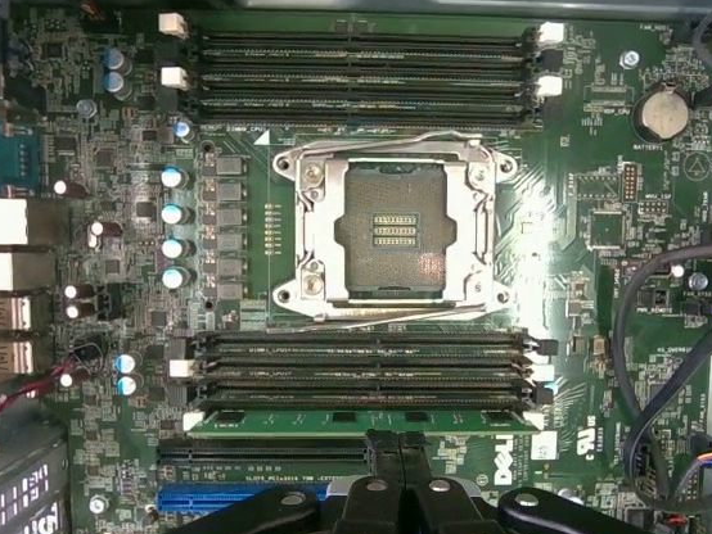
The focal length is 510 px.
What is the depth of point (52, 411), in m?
0.220
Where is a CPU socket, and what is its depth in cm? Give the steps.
Location: (396, 213)
Endpoints: (295, 227), (493, 225)
Size in pixels = sqrt((493 - 295)**2 + (227 - 225)**2) = 198 px
Actual size ~ 8.4 cm
Depth = focal length * actual size / size in pixels = 510 * 8.4 / 198 = 21.6 cm
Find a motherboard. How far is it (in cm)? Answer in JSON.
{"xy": [354, 223], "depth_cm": 21.4}
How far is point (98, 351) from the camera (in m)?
0.210
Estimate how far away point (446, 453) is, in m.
0.226
